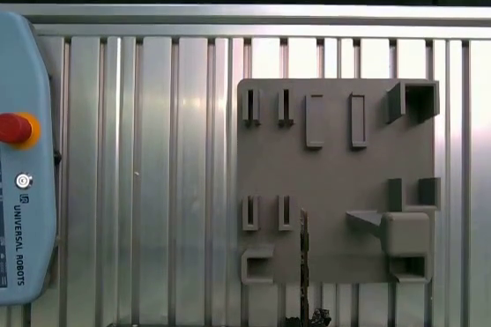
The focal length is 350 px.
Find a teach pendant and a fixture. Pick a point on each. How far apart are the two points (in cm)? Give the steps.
Teach pendant: at (22, 166), depth ≈ 33.9 cm
Fixture: at (339, 166), depth ≈ 36.8 cm
Gap across the image ≈ 31.5 cm
Depth gap = 36.8 - 33.9 = 2.9 cm
Straight-line distance = sqrt(gap across the image^2 + depth gap^2) = sqrt(31.5^2 + 2.9^2) = 31.6 cm
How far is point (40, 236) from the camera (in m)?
0.340
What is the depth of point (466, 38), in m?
0.377
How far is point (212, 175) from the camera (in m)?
0.375
